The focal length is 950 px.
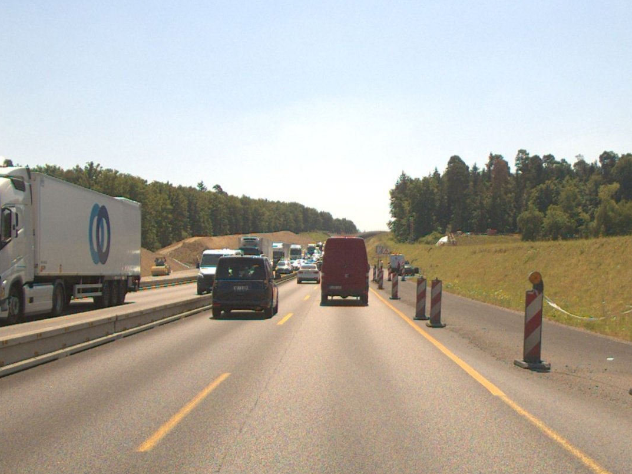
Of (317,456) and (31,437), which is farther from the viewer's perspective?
(31,437)

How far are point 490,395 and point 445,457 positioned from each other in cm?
404

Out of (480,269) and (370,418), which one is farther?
(480,269)

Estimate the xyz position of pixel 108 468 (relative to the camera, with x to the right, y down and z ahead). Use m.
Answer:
(-1.58, 1.69, 7.29)

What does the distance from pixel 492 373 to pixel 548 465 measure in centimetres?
679

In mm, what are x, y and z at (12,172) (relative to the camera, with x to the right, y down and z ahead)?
(-8174, -1640, 26069)

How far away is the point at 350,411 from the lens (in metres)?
10.4

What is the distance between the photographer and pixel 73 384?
1261cm

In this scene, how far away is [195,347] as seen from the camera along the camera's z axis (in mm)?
18615

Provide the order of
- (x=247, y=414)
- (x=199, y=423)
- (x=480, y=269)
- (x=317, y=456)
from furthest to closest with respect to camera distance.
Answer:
(x=480, y=269) > (x=247, y=414) > (x=199, y=423) > (x=317, y=456)

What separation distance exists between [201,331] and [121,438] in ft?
46.2

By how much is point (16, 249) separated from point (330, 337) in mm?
9217

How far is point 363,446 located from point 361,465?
2.47ft

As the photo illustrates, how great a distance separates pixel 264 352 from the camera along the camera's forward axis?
56.4ft

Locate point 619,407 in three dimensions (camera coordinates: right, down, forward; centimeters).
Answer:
(345, 185, 1061)

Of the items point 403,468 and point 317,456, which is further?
point 317,456

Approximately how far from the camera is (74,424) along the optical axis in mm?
9286

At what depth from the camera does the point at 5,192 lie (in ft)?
81.3

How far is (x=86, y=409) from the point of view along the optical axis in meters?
10.3

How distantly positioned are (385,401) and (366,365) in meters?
4.06

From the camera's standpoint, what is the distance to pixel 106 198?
34234mm

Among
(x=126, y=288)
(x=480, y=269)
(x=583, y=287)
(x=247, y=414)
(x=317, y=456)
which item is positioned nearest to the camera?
(x=317, y=456)

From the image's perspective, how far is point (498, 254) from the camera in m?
78.5
